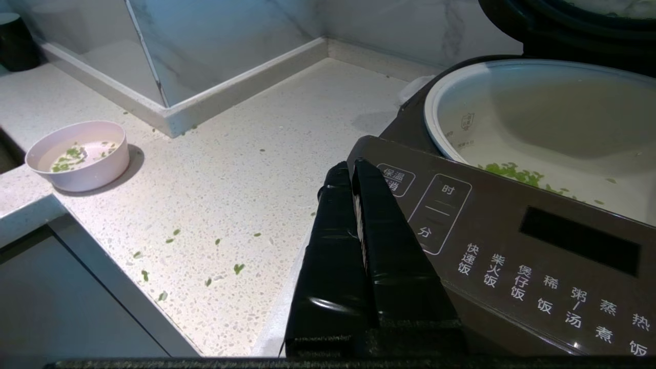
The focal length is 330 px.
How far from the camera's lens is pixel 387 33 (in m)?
0.679

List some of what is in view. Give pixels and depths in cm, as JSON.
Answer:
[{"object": "rice cooker", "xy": [513, 246], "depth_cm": 14.6}, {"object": "pink bowl", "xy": [79, 154], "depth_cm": 49.0}, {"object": "speckled bench", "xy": [246, 154], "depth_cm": 51.8}, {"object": "white pot", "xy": [544, 118], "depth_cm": 37.0}]

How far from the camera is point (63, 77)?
0.710 meters

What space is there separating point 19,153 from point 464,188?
2.298 ft

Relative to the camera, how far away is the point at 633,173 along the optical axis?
0.332 metres

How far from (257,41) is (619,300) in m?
0.640

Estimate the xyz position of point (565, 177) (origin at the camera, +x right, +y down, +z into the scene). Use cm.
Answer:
(26.0, -1.3, 37.0)

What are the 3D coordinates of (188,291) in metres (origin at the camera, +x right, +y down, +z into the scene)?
(-0.151, 0.109, 0.352)

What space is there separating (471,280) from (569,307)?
35mm

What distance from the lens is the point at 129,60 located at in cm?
52.1

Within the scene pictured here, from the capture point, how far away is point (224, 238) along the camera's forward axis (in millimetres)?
401

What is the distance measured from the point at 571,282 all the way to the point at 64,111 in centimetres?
78.6

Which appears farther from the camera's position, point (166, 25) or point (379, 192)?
point (166, 25)

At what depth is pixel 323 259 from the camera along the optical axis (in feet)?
0.283

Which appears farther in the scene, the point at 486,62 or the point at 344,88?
the point at 344,88

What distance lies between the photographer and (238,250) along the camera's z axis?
1.275 feet

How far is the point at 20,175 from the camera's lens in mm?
485

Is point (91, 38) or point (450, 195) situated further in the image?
point (91, 38)
